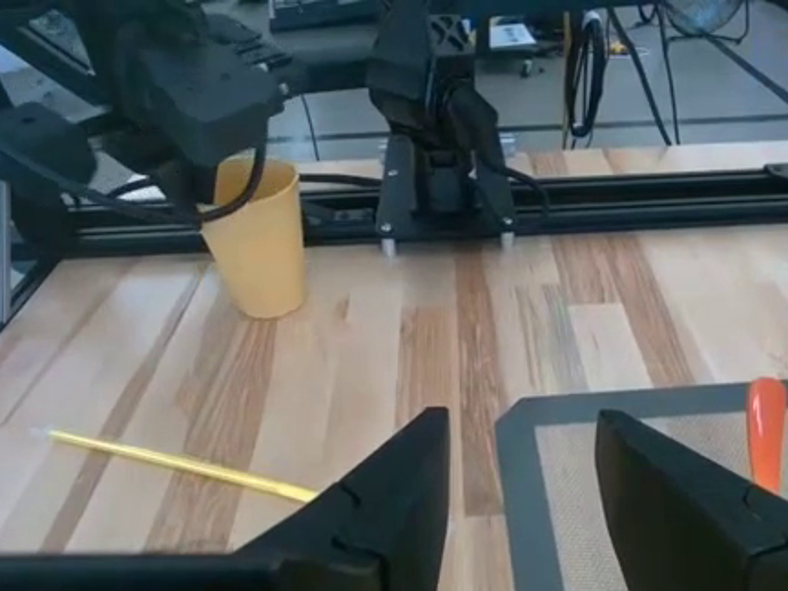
> Would the thin yellow stick at pixel 183,464 have a smaller row number than the yellow cup at pixel 258,232 in an image array where row 0 is the top?
A) yes
B) no
B) no
> Splitting the photo down the middle, which half would be safe to throw away if the orange-tipped utensil at pixel 765,433 is needed, right or left?
A) right
B) left
B) left
> In the camera view, does sliding the thin yellow stick at pixel 183,464 toward the orange-tipped utensil at pixel 765,433 mean moving it right or left?
A) right
B) left
A) right
> Suppose the thin yellow stick at pixel 183,464 and the orange-tipped utensil at pixel 765,433 were shifted, keeping their distances from the camera, so it looked straight through both. Which would be at the back, the orange-tipped utensil at pixel 765,433 or the thin yellow stick at pixel 183,464?
A) the orange-tipped utensil
B) the thin yellow stick
B) the thin yellow stick
> For a grab at the centre of this view, which way should the robot correct to get the thin yellow stick at pixel 183,464, right or left?
A) right
B) left
B) left
> With scissors working up from the picture's bottom, which of the yellow cup at pixel 258,232 or the orange-tipped utensil at pixel 765,433 do they reach first?
A) the orange-tipped utensil
B) the yellow cup
A) the orange-tipped utensil
